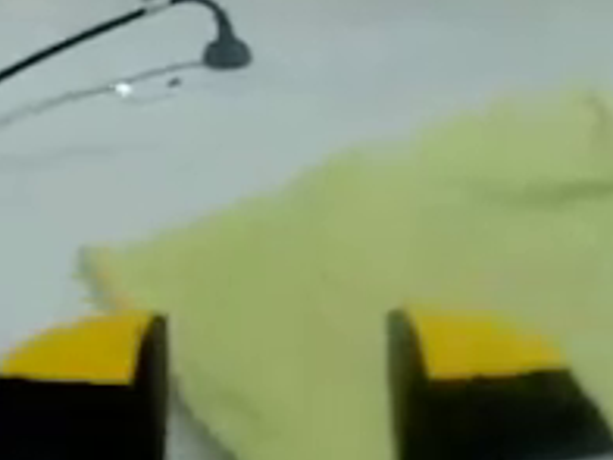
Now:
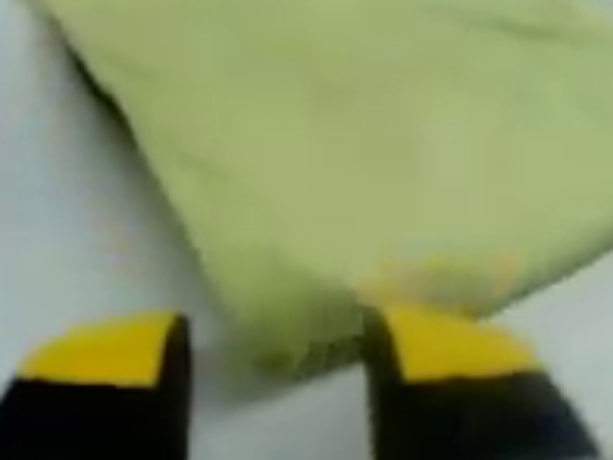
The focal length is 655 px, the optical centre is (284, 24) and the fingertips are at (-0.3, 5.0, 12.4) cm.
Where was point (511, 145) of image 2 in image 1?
[600, 350]
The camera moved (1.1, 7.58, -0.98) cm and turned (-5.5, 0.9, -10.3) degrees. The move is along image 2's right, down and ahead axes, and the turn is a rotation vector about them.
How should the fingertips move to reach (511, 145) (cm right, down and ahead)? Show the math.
Match in image 1: (600, 350)
Lens distortion: too large to triangulate
Depth by eye ≈ 22.0 cm
Right of the camera ≈ 8.0 cm
Down from the camera ≈ 4.3 cm
From the fingertips = (right, down, depth) - fingertips = (8.0, 4.3, 22.0) - (-0.3, 5.0, 12.4) = (8.3, -0.7, 9.6) cm
Between the fingers? no
